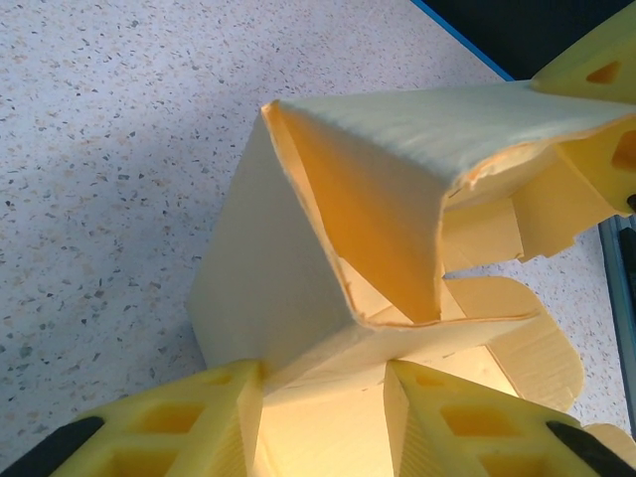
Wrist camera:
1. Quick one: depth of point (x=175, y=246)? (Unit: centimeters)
It's 17.4 cm away.
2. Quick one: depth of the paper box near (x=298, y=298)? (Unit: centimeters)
It's 7.3 cm away.
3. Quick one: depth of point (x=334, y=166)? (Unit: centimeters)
It's 6.2 cm away.
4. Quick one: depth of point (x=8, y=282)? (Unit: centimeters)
It's 13.7 cm away.
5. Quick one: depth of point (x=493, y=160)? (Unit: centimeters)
It's 4.9 cm away.
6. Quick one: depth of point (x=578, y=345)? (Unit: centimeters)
It's 28.1 cm away.
